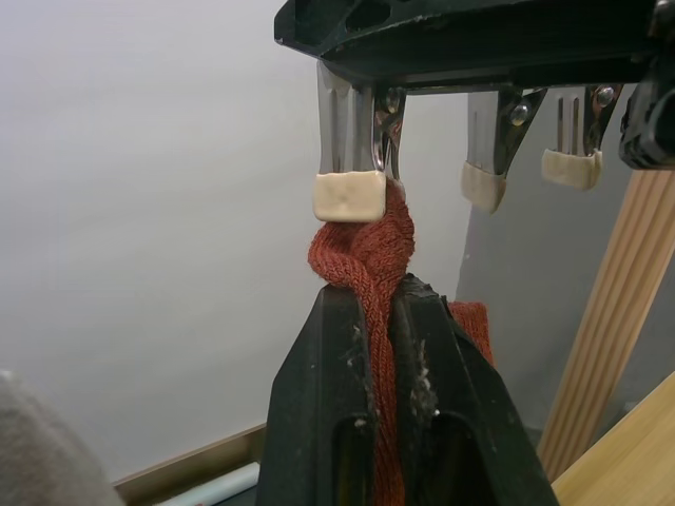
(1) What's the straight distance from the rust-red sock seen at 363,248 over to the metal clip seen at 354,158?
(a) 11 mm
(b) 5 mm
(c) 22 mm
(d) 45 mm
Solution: c
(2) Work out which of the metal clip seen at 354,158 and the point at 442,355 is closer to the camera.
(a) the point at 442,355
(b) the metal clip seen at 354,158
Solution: a
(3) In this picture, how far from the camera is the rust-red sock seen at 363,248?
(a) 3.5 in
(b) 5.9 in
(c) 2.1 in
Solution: a
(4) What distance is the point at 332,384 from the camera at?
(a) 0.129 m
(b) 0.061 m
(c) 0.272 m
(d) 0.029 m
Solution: b
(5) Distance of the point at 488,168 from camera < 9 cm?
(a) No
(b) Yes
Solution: a
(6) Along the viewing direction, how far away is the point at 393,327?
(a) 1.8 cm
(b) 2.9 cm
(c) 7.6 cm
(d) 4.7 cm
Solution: c
